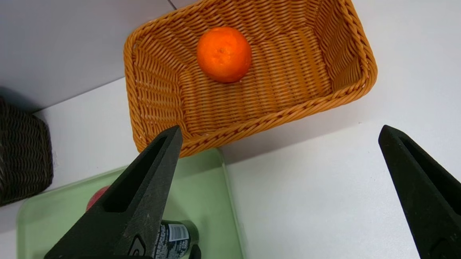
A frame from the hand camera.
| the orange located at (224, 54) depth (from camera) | 32 centimetres |
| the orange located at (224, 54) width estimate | 7 centimetres |
